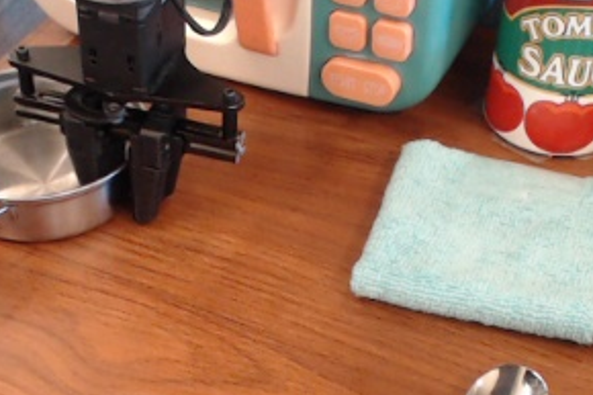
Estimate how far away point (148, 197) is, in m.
0.54
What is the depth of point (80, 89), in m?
0.53
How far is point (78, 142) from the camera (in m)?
0.53
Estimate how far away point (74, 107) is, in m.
0.52
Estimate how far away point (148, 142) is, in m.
0.52
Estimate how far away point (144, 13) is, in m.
0.48
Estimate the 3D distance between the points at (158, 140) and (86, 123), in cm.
3.2
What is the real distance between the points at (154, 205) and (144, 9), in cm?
9.5
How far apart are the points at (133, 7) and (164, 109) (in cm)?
5.6
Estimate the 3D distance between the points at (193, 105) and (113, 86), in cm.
3.4
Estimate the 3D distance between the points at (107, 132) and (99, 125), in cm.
0.4
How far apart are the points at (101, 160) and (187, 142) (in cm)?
4.4
